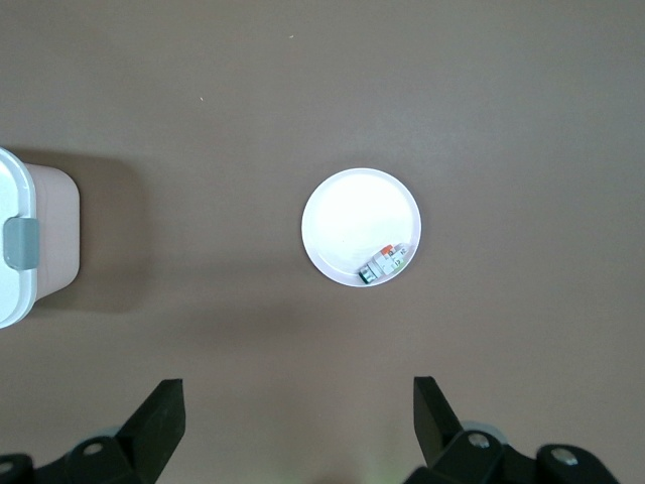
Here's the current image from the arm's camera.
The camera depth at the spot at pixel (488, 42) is 581 millimeters.
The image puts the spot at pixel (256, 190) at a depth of 622 millimeters.
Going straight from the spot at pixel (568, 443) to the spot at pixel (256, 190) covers 675 millimeters.
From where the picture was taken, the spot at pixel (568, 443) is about 656 millimeters away.
